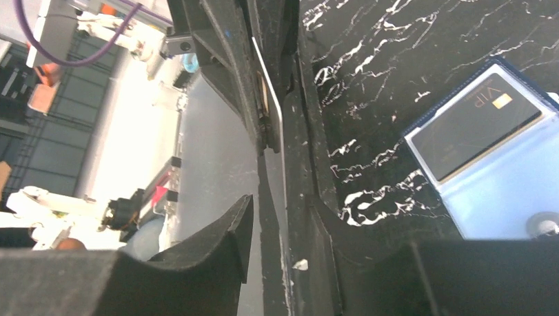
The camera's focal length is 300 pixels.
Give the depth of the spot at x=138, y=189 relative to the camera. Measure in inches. That's 41.0 in.
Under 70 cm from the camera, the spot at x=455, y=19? yes
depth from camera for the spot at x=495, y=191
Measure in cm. Depth: 21.2 cm.
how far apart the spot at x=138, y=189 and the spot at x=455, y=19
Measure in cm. My estimate is 103.1 cm.
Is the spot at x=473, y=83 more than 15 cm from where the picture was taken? yes
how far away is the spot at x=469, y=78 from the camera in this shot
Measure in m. It's about 0.259 m away.
